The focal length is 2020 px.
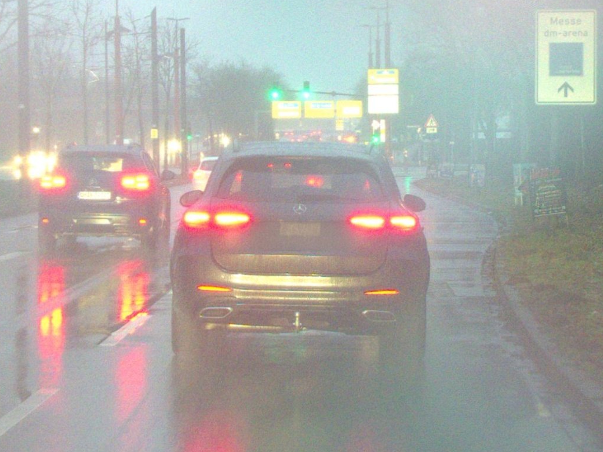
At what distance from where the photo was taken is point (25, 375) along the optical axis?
13536mm

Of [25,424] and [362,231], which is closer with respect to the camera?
[25,424]

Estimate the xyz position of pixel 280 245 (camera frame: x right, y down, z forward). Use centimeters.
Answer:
(-14, 13, 1371)

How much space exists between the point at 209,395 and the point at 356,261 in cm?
134

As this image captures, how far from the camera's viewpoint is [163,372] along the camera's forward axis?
13.6 metres

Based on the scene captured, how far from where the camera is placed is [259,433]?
1361cm

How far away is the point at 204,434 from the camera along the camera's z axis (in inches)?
536

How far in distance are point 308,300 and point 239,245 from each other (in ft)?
1.96

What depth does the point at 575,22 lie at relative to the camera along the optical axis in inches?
1423

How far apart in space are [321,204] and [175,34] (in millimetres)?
1508

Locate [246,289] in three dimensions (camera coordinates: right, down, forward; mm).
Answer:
(-375, 429, 13674)

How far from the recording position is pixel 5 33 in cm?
5145

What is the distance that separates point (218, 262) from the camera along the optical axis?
13.7 m

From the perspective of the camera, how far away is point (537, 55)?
119 ft

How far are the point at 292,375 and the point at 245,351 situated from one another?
360 millimetres

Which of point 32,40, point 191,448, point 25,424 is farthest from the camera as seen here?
point 32,40

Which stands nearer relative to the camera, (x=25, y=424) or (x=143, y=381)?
(x=25, y=424)

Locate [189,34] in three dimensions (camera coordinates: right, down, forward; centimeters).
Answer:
(-76, -128, 1362)

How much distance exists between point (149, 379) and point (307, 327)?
3.68 ft

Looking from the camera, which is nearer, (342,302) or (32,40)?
(342,302)

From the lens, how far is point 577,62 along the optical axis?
118 feet

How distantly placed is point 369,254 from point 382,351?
0.66m

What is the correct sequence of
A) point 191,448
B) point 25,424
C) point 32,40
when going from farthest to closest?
1. point 32,40
2. point 191,448
3. point 25,424
